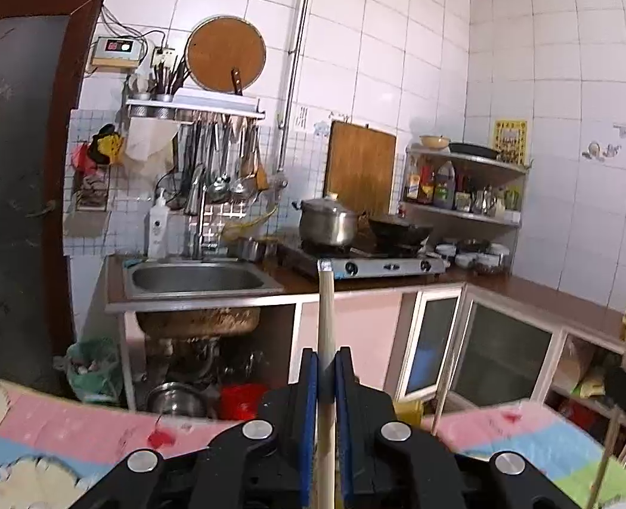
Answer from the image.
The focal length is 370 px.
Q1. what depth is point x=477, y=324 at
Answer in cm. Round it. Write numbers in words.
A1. one hundred sixty-two centimetres

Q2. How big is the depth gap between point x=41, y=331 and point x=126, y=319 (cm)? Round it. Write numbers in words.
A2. nineteen centimetres

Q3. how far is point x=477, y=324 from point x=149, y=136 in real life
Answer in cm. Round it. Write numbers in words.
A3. one hundred sixty-four centimetres

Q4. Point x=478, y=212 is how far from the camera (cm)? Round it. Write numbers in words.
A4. one hundred ninety-two centimetres

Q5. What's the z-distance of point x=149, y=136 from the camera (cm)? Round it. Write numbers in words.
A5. one hundred twenty-two centimetres

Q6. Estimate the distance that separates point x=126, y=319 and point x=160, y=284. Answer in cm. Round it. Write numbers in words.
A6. sixteen centimetres

